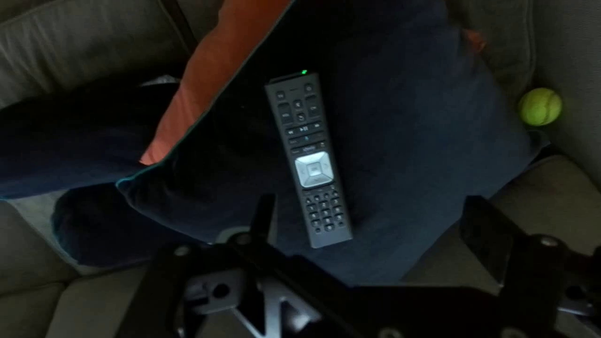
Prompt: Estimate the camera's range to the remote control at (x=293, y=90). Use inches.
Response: 12.3 in

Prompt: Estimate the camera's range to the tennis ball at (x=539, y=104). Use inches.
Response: 22.5 in

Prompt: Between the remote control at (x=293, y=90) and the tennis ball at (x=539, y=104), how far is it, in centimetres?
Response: 47.7 cm

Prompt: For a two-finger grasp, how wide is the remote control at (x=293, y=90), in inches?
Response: 1.7 in

